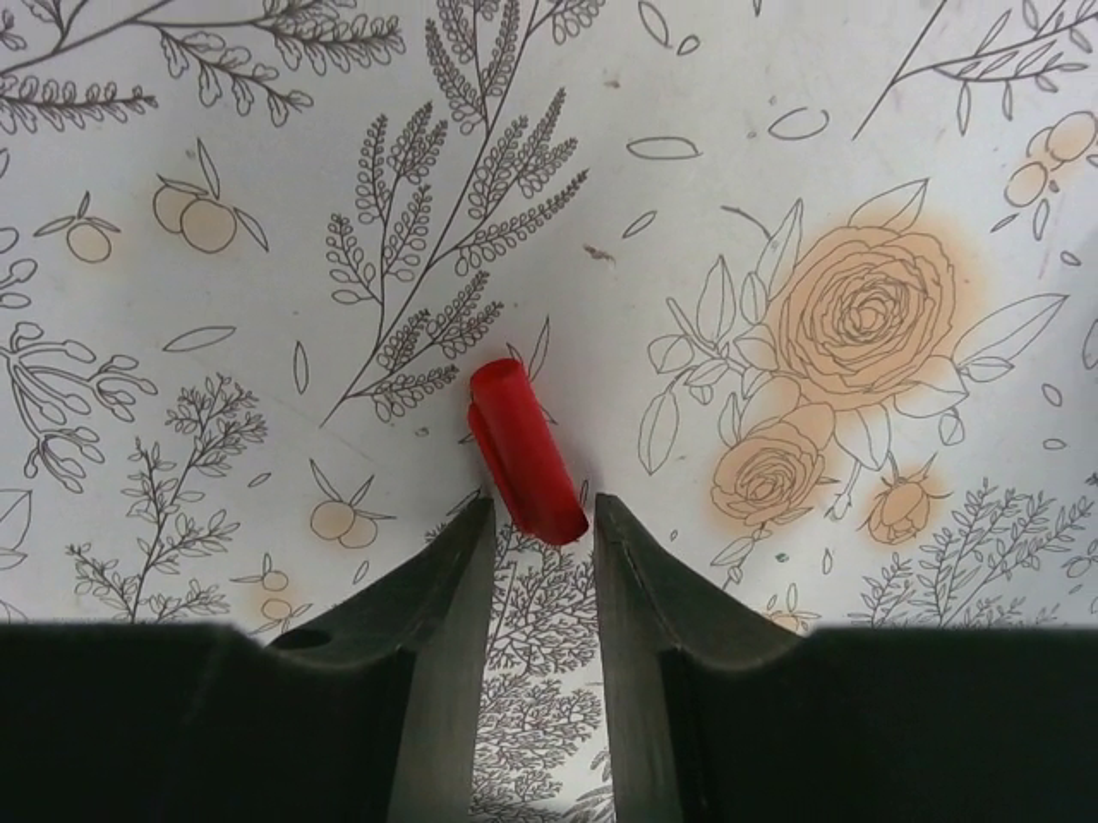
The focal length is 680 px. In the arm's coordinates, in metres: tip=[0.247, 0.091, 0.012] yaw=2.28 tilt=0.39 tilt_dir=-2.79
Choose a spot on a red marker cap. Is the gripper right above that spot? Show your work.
Red marker cap: pixel (524, 450)
Spot straight below the gripper: (543, 505)
Error right in the picture ≈ -0.005 m
Error up in the picture ≈ 0.017 m
Picture right, in the arm's axes = (cos(yaw), sin(yaw)) = (cos(2.28), sin(2.28)) = (-0.651, 0.759)
Picture up, in the arm's axes = (-sin(yaw), cos(yaw)) = (-0.759, -0.651)
Move = error right · picture right + error up · picture up = -0.005 · (-0.651, 0.759) + 0.017 · (-0.759, -0.651) = (-0.010, -0.015) m
Goal = tip + move = (0.247, 0.091) + (-0.010, -0.015) = (0.237, 0.076) m
Length of the move = √((-0.010)² + (-0.015)²) = 0.018 m
Lined up (within 0.02 m)? 0.018 < 0.02, so yes
